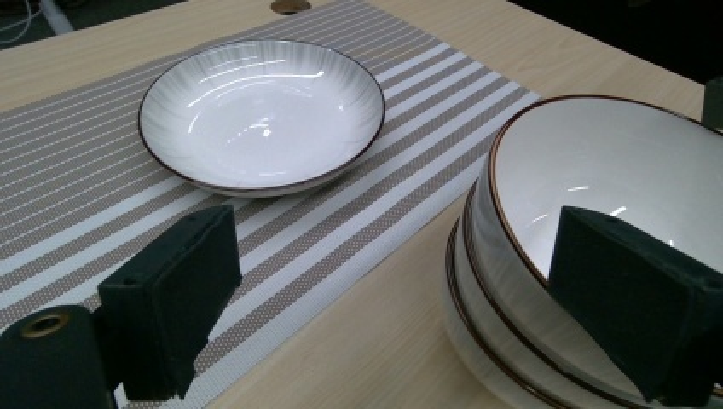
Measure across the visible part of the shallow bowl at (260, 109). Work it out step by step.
Real size ≈ 17.6 cm
Opposite edges: (138, 118), (384, 118)
Apparent size = 384 − 138 = 246 px
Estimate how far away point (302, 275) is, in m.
0.229
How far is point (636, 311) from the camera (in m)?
0.069
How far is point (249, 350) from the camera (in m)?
0.199
